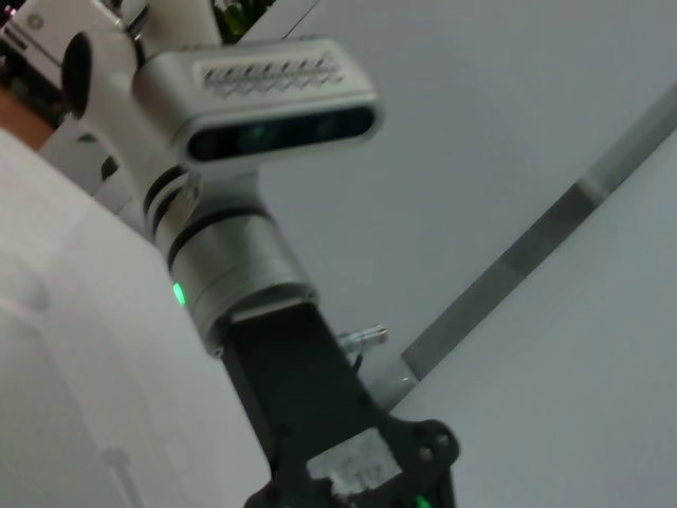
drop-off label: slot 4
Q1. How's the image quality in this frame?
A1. It's a bit soft and grainy, with dull, low-contrast lighting.

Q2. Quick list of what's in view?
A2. A silver and black robot arm with a camera mounted on it, pale flat surfaces, a grey strip, and some clutter in the top left corner.

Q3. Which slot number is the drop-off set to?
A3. Slot 4

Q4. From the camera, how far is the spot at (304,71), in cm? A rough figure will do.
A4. ~30 cm

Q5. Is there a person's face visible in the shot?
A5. No, there's no face visible.

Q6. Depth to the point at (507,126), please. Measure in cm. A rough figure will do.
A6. ~90 cm

